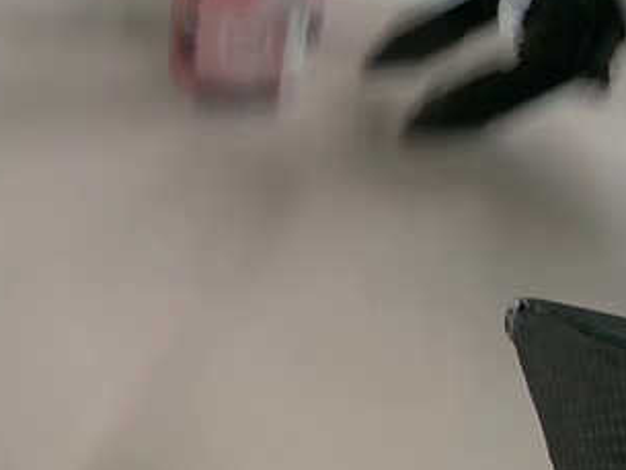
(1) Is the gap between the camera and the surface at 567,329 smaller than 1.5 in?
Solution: No
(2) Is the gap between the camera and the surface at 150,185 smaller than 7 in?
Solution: No
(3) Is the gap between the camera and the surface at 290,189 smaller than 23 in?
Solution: Yes
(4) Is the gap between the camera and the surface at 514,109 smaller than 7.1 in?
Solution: No
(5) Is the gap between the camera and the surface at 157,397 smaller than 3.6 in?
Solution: No
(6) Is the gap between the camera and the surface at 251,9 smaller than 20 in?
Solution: Yes
